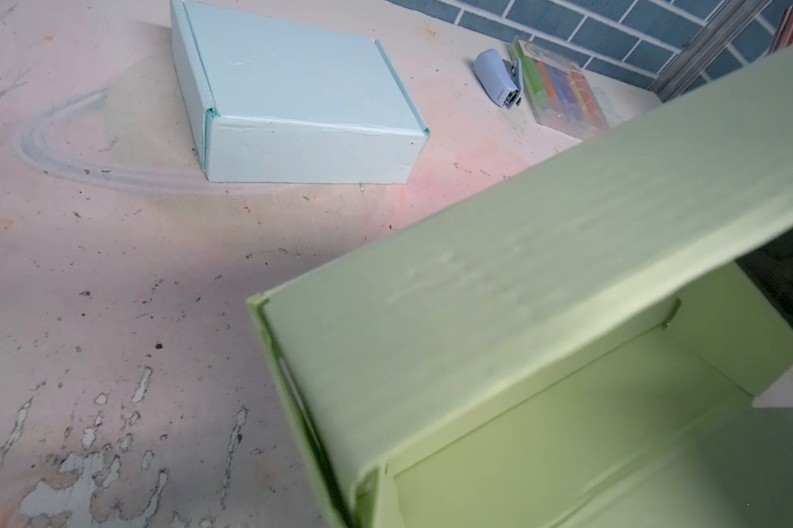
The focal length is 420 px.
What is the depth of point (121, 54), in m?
0.29
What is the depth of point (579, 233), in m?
0.07
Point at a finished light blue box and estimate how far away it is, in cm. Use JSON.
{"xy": [301, 109], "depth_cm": 26.0}
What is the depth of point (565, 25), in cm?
61.1
